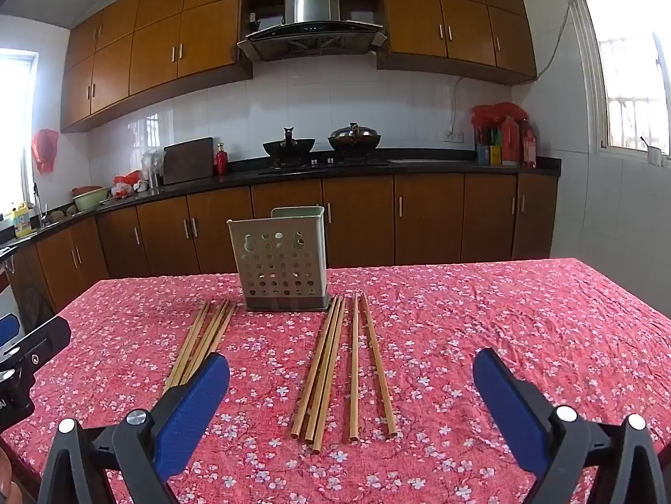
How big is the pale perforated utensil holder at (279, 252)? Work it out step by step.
Real size ≈ 15.3 cm
Edge pixels: (275, 208), (281, 310)
Apparent size = √((281 - 275)² + (310 - 208)²) = 102 px
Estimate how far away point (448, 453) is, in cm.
19.8
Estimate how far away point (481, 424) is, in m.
0.22
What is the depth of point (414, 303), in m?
0.44
